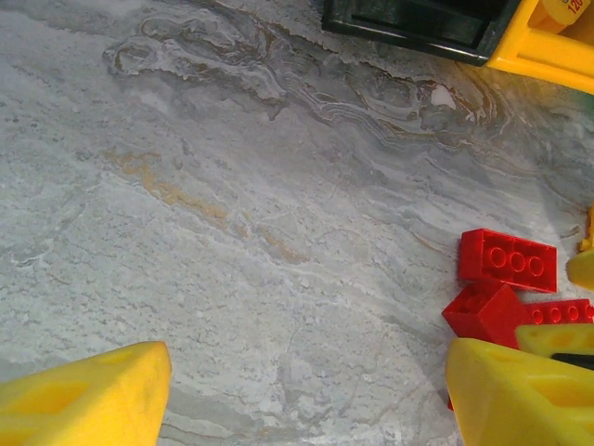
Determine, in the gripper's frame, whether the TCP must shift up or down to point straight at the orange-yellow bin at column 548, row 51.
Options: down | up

up

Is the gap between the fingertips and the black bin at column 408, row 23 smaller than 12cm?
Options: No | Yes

No

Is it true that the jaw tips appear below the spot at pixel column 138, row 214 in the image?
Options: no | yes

yes

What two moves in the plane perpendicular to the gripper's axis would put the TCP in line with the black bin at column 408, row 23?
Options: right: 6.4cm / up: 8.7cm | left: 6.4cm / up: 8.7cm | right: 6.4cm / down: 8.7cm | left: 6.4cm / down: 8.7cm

right: 6.4cm / up: 8.7cm

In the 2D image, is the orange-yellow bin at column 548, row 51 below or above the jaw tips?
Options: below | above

above

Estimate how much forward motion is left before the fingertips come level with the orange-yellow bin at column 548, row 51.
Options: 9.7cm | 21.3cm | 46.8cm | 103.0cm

21.3cm

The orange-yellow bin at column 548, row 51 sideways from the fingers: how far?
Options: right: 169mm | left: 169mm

right: 169mm

